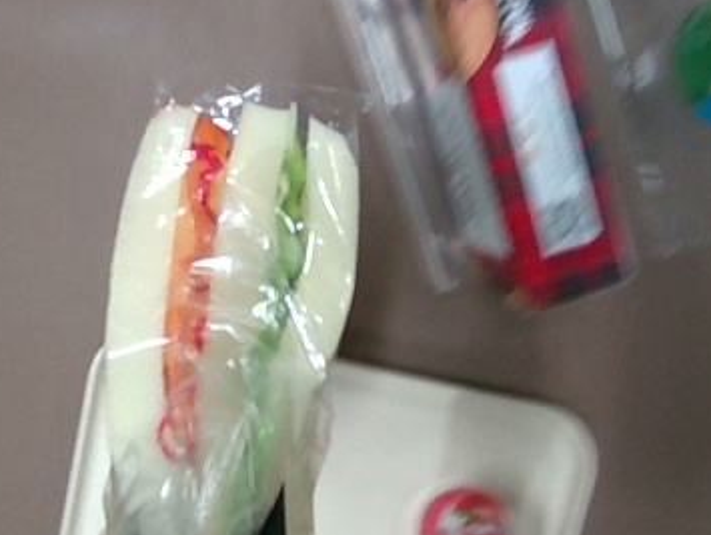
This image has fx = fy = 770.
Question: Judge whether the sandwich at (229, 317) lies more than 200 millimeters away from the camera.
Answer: no

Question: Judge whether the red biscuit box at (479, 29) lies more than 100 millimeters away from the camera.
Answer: yes

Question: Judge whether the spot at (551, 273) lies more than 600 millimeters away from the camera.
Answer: no

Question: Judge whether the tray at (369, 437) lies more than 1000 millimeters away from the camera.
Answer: no

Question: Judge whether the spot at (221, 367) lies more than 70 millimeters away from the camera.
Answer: yes

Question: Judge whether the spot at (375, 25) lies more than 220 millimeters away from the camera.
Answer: yes

